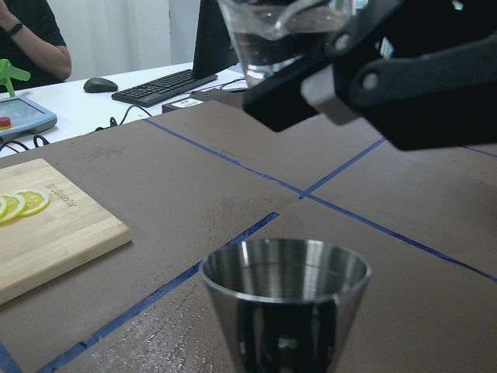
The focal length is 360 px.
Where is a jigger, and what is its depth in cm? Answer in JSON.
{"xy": [259, 302], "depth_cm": 8.9}
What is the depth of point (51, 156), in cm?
58.0
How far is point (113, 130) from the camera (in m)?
0.686
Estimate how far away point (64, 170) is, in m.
0.547
